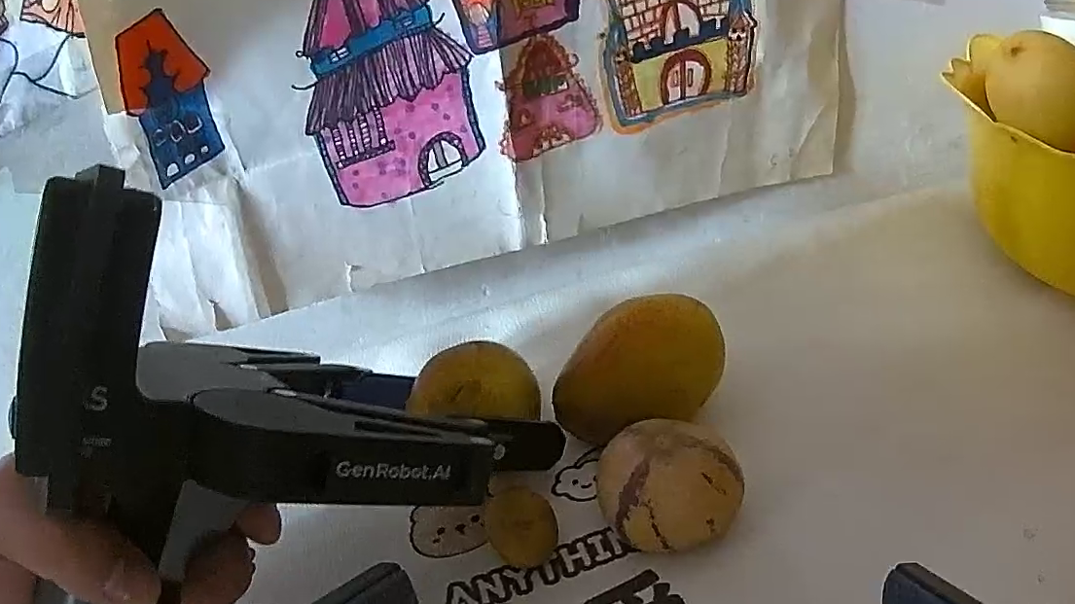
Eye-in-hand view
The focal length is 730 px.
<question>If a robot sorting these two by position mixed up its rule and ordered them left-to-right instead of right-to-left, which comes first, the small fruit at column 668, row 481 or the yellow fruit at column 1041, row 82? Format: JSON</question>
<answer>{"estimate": "the small fruit"}</answer>
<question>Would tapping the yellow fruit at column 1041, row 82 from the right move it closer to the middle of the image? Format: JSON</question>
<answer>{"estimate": "yes"}</answer>
